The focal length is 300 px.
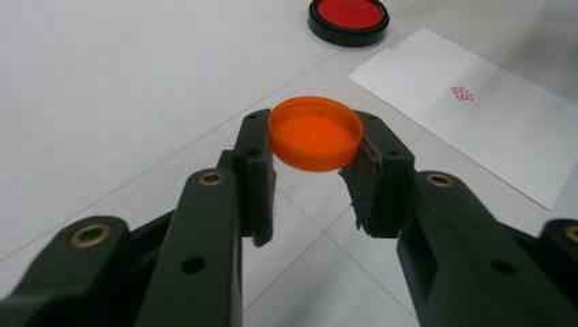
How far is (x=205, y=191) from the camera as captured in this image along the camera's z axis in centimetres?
7.0

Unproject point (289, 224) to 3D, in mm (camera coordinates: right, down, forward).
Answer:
(0, 31, 153)

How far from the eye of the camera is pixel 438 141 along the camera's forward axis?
0.629 ft

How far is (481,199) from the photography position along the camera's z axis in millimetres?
169

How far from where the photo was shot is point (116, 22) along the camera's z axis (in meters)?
0.242

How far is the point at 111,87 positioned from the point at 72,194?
3.22 inches

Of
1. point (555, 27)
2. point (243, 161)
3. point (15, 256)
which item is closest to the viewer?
point (243, 161)

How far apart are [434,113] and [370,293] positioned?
0.134m

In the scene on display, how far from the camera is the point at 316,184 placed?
0.549 ft

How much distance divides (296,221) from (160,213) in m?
0.070

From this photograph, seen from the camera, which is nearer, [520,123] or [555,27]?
[520,123]

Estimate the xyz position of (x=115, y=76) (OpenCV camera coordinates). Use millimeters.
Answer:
(-122, -61, 206)

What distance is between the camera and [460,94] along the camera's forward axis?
0.718ft

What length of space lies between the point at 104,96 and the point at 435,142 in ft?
0.720

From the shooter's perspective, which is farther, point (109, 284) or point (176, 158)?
point (176, 158)

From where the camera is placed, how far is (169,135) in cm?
18.0

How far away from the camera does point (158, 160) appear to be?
0.557ft
